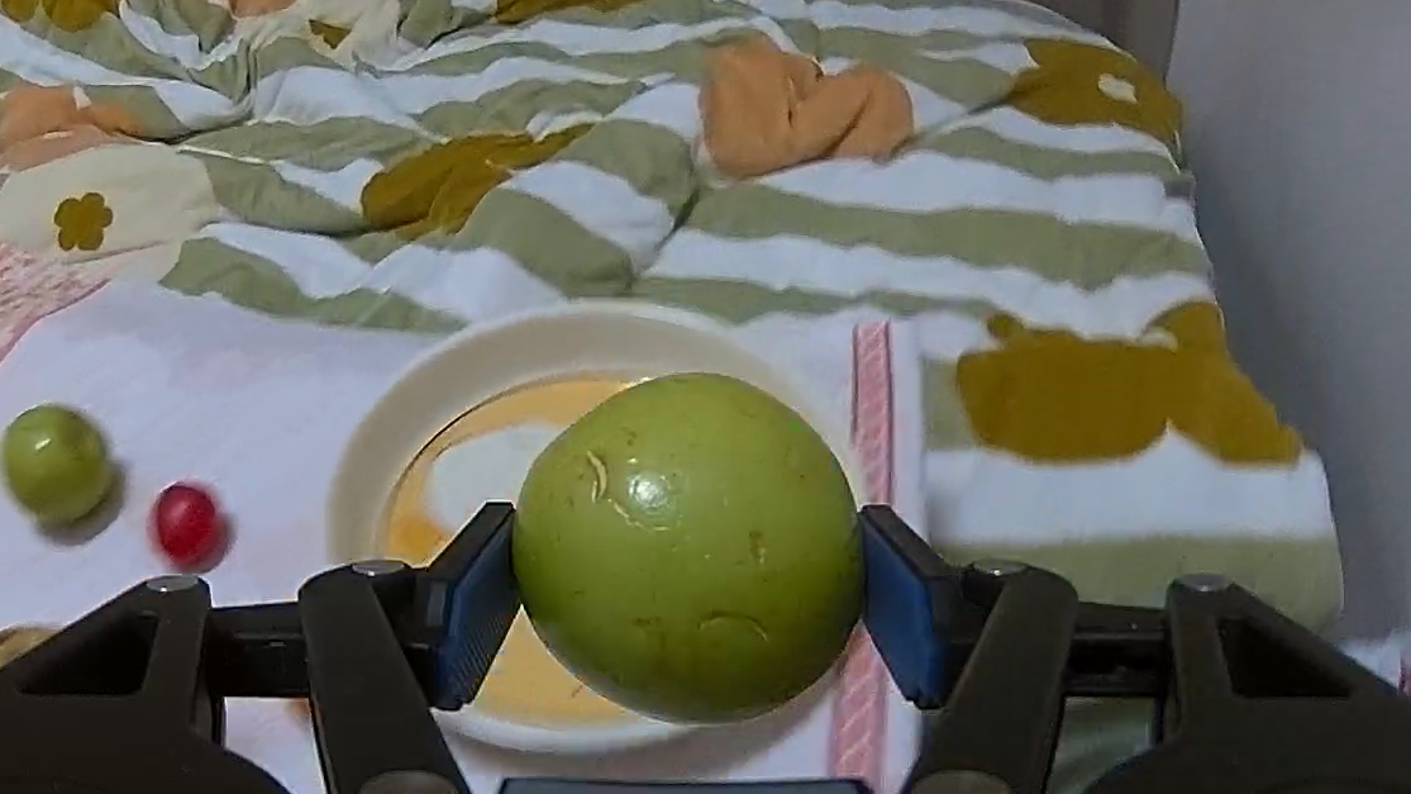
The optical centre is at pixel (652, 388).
<question>From the gripper camera's point of view, where exactly is the large green apple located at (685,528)? Please answer with x, y, z in millimeters using the axes x forward, y left, z up.</question>
<answer>(114, -1, -28)</answer>
